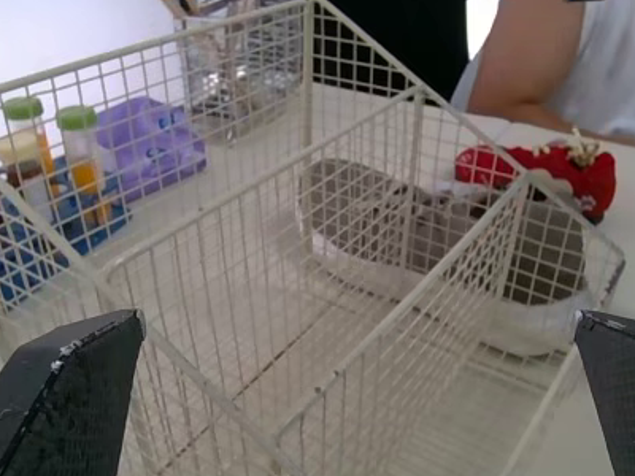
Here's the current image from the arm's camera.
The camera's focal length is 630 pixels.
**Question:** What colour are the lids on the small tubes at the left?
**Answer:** The lids are green.

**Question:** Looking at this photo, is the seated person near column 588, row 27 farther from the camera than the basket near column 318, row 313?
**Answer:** yes

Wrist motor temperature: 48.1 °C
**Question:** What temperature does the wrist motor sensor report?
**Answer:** The wrist motor sensor reports 48.1 °C.

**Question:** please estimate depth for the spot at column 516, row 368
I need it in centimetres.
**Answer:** roughly 42.4 centimetres

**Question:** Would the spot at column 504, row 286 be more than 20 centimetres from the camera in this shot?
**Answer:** yes

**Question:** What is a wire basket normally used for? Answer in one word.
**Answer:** Storage

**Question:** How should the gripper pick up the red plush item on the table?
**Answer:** Grip its soft body gently and avoid pulling on any loose trim.

